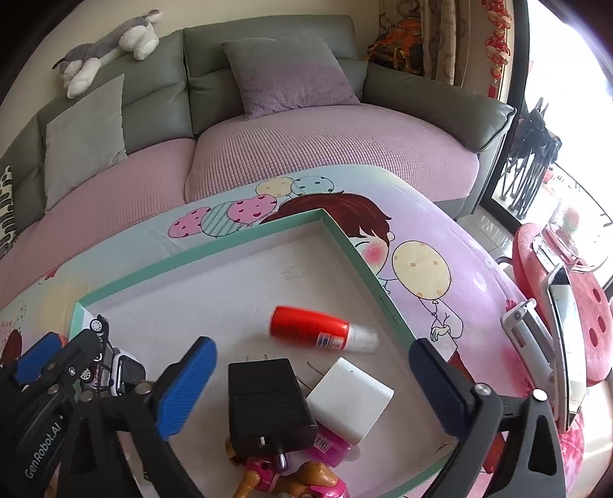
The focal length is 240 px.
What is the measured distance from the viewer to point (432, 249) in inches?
8.52

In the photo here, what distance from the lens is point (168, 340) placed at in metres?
0.169

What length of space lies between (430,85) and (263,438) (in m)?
0.995

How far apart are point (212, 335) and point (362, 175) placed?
289 millimetres

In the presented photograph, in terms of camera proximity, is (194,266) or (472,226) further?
(472,226)

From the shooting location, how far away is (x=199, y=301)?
192mm

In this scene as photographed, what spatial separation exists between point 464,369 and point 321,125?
0.551 m

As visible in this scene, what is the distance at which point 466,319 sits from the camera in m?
0.167

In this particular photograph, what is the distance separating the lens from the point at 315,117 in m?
0.538

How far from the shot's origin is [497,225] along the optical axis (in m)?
0.991

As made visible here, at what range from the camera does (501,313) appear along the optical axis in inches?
6.94

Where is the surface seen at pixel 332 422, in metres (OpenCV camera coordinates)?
(0.012, 0.086, 0.113)

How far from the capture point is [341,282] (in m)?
0.201

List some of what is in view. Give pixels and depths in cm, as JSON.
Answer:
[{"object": "black charger", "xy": [268, 402], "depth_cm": 10.3}, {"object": "red bottle", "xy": [307, 328], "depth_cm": 15.1}]

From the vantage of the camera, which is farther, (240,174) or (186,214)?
(240,174)

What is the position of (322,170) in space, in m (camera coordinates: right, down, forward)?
(0.017, -0.152, 0.335)

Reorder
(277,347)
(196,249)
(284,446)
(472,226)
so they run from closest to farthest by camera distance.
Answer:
(284,446) → (277,347) → (196,249) → (472,226)

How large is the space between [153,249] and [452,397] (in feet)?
1.014
